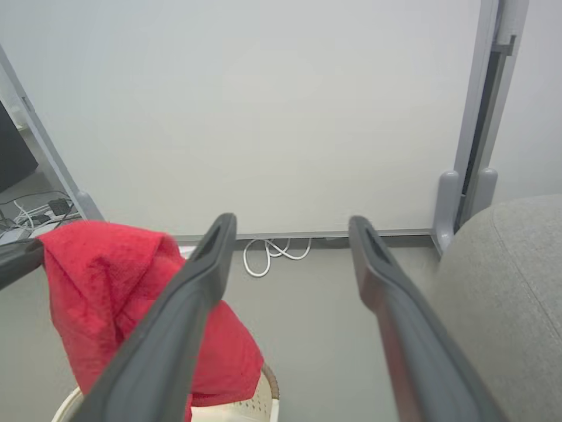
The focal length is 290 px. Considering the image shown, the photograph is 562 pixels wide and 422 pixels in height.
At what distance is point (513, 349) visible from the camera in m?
0.23

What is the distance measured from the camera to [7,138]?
1723mm

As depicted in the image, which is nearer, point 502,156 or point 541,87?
point 541,87

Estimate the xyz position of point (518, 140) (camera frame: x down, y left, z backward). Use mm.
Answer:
(-147, -494, -553)

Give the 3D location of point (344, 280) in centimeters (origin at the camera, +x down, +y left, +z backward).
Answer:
(17.8, -16.2, -72.4)

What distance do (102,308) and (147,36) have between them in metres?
0.57

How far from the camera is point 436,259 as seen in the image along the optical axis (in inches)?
28.81

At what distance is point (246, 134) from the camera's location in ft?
2.11

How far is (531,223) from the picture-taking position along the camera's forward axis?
0.30m

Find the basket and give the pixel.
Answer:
[239, 405]

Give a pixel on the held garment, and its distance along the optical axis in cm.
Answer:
(98, 275), 18.1 cm

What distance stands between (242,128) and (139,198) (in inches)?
14.81

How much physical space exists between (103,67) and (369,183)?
63.3 centimetres

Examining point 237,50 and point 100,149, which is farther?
point 100,149

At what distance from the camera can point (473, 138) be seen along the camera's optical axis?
0.58 m

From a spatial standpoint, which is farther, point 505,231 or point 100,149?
point 100,149

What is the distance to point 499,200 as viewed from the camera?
63.8cm

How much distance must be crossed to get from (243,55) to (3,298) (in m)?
1.01

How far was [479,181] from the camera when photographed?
24.11 inches
